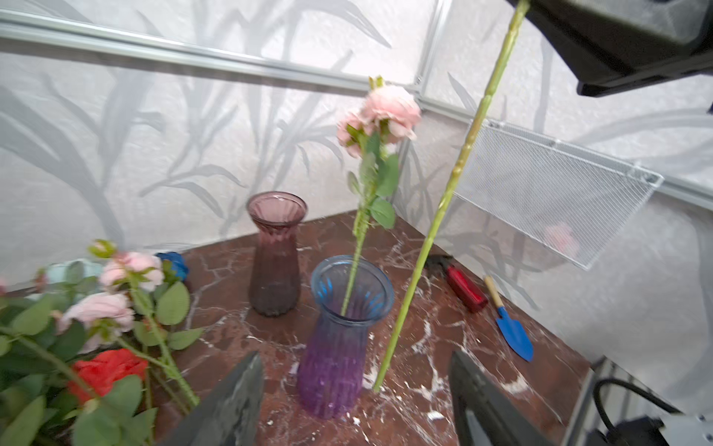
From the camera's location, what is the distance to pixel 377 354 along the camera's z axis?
47.6 cm

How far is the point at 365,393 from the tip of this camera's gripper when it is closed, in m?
0.39

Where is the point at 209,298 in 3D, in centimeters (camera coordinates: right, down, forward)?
(-29.2, 14.3, 50.0)

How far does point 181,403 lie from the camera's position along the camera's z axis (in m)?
0.36

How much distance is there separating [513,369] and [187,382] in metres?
0.59

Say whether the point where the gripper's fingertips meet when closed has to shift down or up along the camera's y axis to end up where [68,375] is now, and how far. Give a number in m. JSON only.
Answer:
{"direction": "down", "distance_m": 0.120}

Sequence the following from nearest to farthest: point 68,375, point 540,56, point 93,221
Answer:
1. point 68,375
2. point 93,221
3. point 540,56

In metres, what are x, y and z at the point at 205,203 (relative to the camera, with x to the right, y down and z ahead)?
(-0.363, -0.043, 0.604)

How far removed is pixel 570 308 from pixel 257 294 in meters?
0.73

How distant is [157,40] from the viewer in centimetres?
40.1

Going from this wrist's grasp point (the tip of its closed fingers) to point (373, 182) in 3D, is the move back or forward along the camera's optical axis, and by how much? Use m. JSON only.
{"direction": "forward", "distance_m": 0.206}

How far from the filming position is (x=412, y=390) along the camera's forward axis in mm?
435

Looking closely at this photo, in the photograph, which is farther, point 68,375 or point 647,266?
point 647,266

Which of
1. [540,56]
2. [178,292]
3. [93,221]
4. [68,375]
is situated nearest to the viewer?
[68,375]

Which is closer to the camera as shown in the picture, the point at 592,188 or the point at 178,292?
the point at 178,292

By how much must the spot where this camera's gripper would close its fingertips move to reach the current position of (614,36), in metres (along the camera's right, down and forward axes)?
(0.113, -0.126, 0.014)

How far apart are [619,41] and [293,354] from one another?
499mm

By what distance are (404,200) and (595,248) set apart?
0.56m

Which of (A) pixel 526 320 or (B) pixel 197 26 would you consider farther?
(A) pixel 526 320

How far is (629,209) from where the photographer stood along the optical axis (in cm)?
47.9

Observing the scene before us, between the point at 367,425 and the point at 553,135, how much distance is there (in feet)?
2.25

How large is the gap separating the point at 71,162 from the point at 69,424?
0.38 meters

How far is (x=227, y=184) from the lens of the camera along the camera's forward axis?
0.62 m

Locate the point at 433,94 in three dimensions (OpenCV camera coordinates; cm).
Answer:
(24.9, -38.1, 79.9)

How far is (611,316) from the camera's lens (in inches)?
22.02

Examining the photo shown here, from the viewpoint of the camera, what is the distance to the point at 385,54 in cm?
70.2

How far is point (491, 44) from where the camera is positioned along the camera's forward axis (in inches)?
25.61
